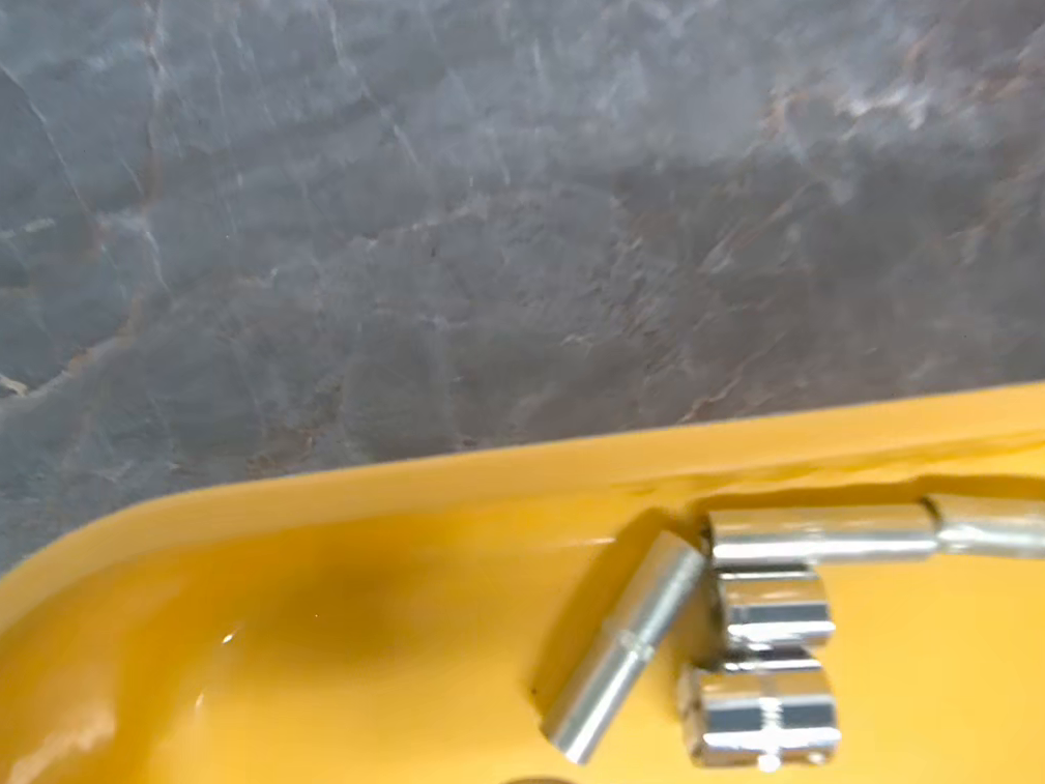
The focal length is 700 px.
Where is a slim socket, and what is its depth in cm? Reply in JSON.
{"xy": [658, 592], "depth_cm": 13.7}
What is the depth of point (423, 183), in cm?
15.2
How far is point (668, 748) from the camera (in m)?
0.145
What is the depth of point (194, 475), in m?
0.146
